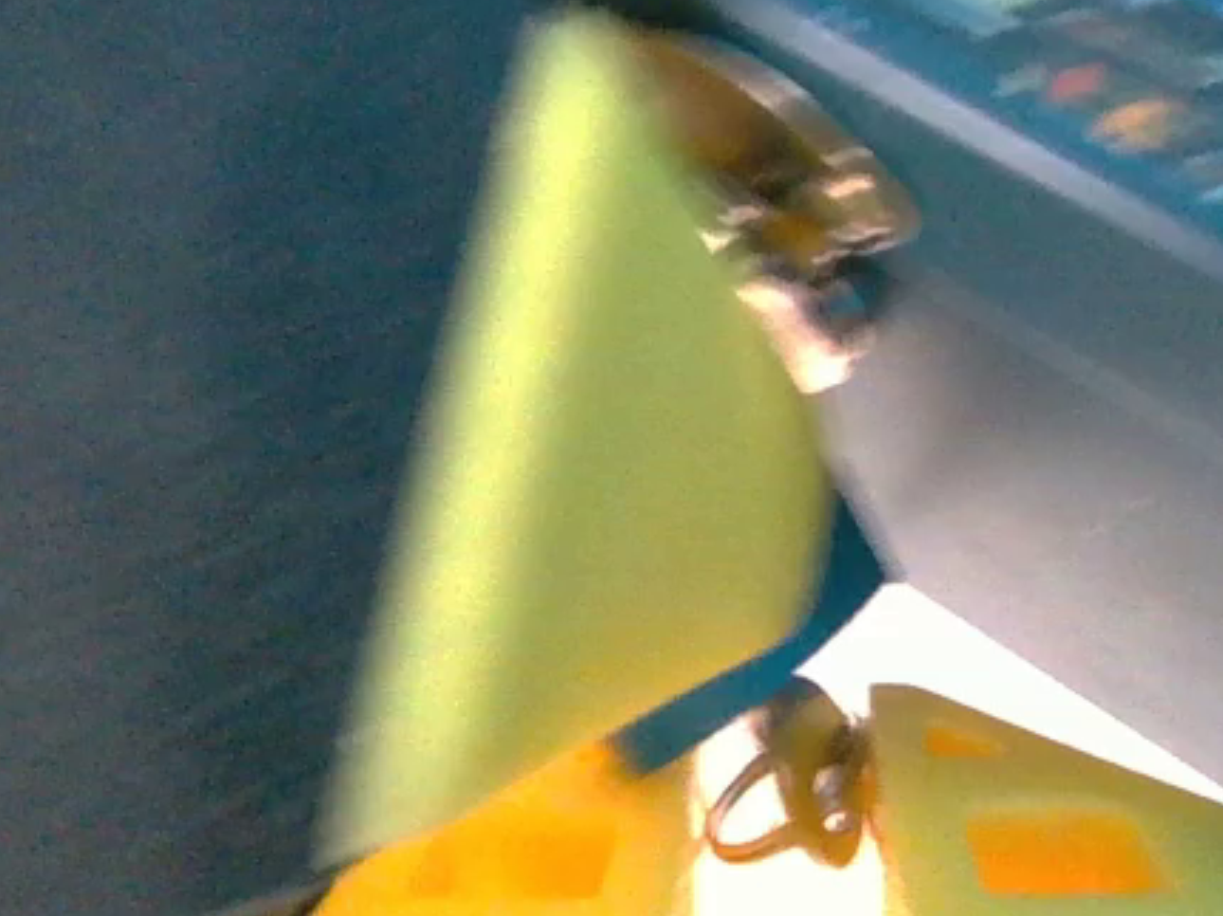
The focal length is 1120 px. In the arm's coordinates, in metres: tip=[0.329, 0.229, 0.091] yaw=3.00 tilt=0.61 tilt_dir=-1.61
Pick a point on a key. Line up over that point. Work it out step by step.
Key: pixel (789, 797)
Spot straight below the gripper: (783, 743)
Offset right in the image ≈ 0.001 m
Offset up in the image ≈ -0.004 m
Image right, in the arm's axes = (cos(yaw), sin(yaw)) = (cos(3.00), sin(3.00)) = (-0.990, 0.141)
Image up, in the arm's axes = (-sin(yaw), cos(yaw)) = (-0.141, -0.990)
Move = offset right * image right + offset up * image up = 0.001 * (-0.990, 0.141) + (-0.004) * (-0.141, -0.990) = (0.000, 0.004) m
Goal = tip + move = (0.329, 0.229) + (0.000, 0.004) = (0.329, 0.233) m
Length of the move = sqrt(0.000^2 + 0.004^2) = 0.004 m
Already lined up (within 0.02 m)? 0.004 < 0.02, so yes
